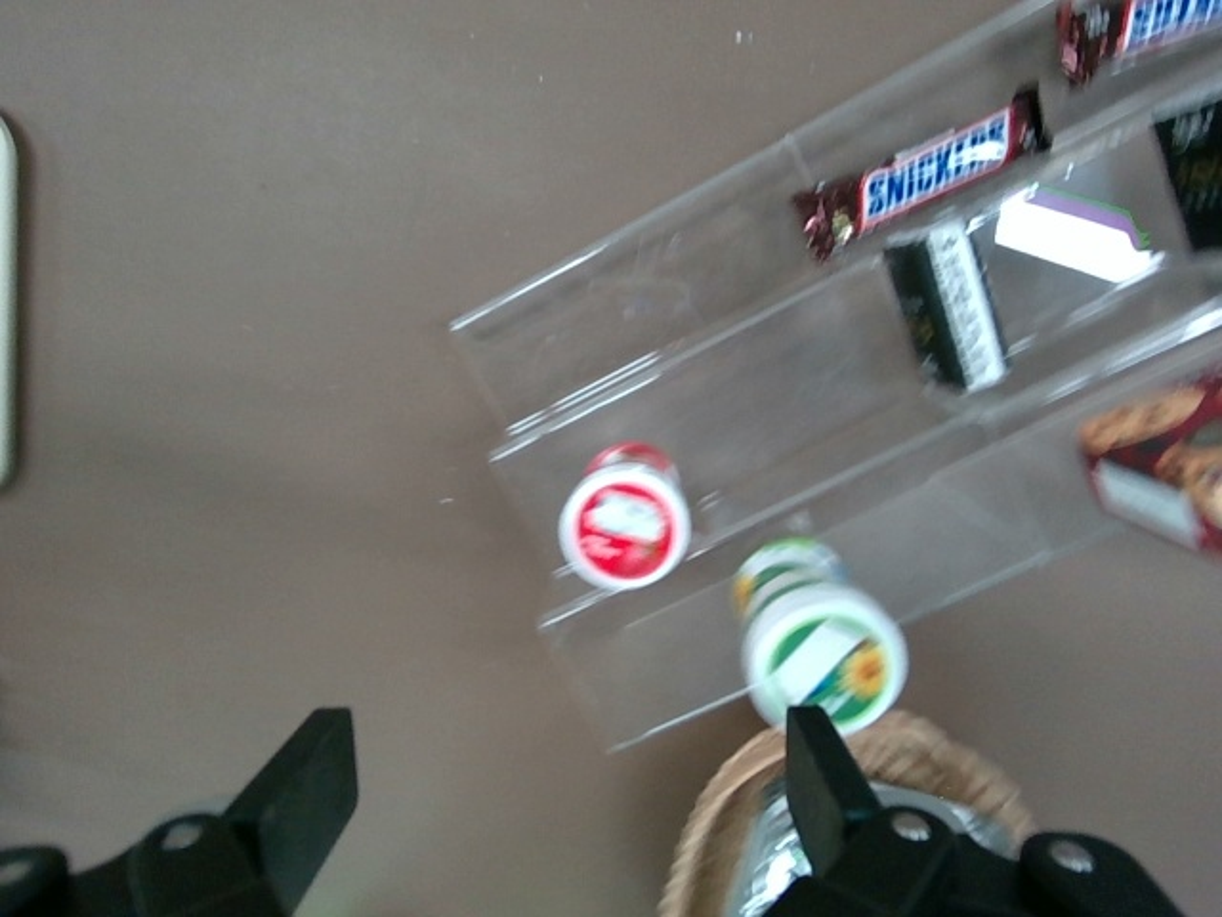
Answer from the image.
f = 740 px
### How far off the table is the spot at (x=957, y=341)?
approx. 14.0 centimeters

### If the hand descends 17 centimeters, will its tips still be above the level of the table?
yes

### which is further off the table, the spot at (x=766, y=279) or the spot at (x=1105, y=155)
the spot at (x=1105, y=155)

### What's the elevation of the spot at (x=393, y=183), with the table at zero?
approx. 0.0 centimeters

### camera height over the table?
approx. 48.4 centimeters

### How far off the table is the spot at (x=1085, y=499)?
approx. 14.6 centimeters

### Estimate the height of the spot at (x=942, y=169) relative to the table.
approx. 4.8 centimeters

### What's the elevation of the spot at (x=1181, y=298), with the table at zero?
approx. 7.6 centimeters

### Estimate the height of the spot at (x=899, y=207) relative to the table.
approx. 4.3 centimeters

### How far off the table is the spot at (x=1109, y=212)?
approx. 4.8 centimeters

